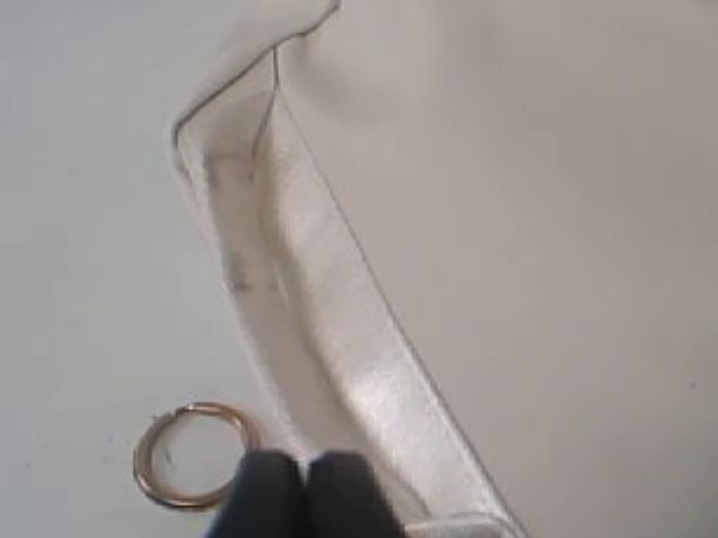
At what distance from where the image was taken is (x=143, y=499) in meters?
0.262

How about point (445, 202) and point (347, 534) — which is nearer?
point (347, 534)

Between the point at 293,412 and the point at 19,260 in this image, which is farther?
the point at 19,260

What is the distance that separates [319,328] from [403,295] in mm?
23

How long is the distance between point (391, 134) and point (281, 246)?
0.120 feet

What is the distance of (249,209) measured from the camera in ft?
0.889

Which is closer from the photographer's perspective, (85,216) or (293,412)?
(293,412)

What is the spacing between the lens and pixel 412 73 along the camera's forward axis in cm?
25.0

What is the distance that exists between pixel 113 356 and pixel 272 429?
49 mm

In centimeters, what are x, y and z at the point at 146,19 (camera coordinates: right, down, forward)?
(-7.6, -8.8, 40.3)

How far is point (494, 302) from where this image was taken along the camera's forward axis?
218 mm

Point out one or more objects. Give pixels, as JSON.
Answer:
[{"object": "small gold ring", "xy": [192, 452]}]

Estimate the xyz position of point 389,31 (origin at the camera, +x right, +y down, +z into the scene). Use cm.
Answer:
(0.7, -5.4, 26.1)

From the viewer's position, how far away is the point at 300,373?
24.1 cm

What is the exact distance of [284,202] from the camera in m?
0.266

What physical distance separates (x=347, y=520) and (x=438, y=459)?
117 millimetres

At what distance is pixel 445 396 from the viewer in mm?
219

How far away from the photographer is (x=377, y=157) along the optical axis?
249 mm
